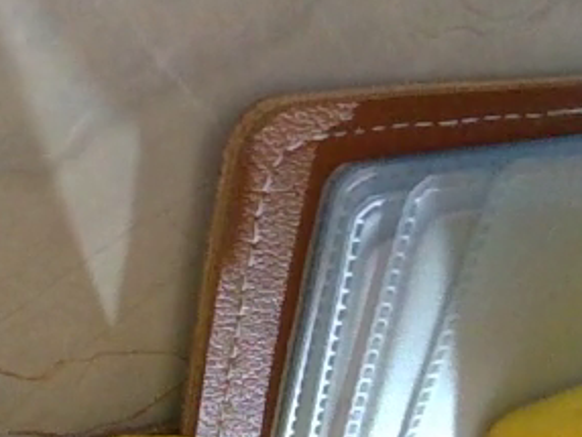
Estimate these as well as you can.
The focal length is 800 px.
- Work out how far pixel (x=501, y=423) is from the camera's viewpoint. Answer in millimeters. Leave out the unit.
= 109
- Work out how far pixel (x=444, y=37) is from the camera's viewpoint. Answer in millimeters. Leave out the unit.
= 85
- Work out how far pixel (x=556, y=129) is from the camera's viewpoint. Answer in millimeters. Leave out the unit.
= 95
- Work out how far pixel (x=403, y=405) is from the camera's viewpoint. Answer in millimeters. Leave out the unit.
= 100
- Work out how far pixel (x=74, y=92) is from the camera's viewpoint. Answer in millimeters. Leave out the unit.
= 66
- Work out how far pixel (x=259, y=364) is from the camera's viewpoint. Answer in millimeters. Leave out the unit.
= 89
